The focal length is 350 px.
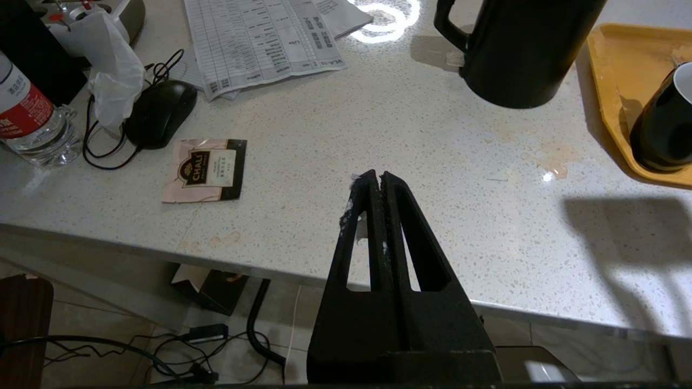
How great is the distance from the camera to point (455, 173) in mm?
415

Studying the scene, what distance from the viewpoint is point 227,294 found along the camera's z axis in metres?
1.144

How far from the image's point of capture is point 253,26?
0.557m

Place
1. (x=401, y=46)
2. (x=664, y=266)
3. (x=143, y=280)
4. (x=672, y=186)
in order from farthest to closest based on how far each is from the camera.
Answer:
(x=143, y=280)
(x=401, y=46)
(x=672, y=186)
(x=664, y=266)

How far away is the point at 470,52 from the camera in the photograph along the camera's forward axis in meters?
0.464

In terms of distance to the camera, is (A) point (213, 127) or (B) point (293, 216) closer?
(B) point (293, 216)

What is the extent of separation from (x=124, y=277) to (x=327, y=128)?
73.7 centimetres

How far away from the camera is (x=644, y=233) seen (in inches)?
14.59

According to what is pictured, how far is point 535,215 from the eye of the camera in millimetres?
384

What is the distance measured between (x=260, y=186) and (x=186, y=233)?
0.313 ft

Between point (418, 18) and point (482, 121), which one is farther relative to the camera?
point (418, 18)

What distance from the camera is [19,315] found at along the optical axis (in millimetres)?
389

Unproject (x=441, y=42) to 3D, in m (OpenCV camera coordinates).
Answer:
(0.152, -0.242, 0.543)

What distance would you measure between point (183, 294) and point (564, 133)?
1066 mm

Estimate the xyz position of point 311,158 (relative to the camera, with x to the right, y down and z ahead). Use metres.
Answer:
(-0.040, -0.048, 0.429)

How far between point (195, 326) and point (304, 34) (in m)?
1.040

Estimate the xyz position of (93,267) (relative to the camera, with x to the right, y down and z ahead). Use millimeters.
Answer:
(-549, 155, 764)

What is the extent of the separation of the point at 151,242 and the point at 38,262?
0.440 meters

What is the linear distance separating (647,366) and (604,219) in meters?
0.989

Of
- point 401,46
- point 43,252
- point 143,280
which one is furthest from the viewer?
point 143,280

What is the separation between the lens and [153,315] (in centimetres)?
102.1

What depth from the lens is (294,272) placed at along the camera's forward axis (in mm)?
357

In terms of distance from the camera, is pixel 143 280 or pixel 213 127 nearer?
pixel 213 127
